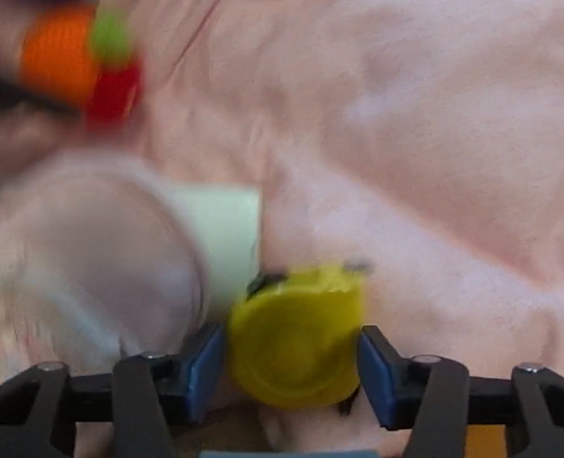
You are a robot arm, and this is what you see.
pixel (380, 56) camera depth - 18.7 centimeters
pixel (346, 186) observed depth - 19.1 centimeters
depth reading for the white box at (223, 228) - 16.6 centimeters
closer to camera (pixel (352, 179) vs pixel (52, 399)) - Pixel (52, 399)
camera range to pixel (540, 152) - 18.1 centimeters
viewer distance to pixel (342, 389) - 12.9 centimeters
